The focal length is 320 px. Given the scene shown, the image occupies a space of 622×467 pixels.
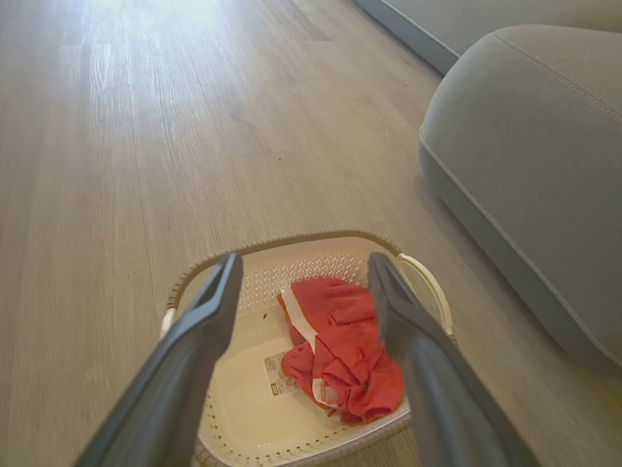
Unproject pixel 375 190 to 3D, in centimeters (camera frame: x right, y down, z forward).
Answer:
(14.4, -9.7, 70.8)

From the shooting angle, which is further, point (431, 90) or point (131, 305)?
point (431, 90)

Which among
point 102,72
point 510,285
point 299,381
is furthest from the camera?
point 102,72

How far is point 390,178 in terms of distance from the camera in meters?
0.742

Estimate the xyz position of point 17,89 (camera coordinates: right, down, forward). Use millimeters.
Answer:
(-713, -349, 737)

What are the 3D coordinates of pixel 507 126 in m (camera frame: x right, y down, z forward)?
(0.304, -0.166, 0.477)

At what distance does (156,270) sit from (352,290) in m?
0.316

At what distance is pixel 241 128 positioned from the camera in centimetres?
77.0

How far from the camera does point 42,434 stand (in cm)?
37.2

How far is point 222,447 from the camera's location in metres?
0.347

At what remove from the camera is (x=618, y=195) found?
0.368 m

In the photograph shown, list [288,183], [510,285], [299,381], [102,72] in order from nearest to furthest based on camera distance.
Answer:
[299,381] < [510,285] < [288,183] < [102,72]

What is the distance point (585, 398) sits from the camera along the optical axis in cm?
49.5

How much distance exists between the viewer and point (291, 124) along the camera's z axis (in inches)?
31.94

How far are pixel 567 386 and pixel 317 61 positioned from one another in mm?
1070

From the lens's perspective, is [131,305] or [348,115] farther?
[348,115]

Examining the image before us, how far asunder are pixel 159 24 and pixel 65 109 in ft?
1.776

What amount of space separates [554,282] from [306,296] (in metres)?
0.370

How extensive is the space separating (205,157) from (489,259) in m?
0.634

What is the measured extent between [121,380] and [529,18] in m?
1.166

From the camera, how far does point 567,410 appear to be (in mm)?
480

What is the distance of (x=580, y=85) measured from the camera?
0.399 m

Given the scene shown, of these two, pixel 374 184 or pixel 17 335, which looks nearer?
pixel 17 335
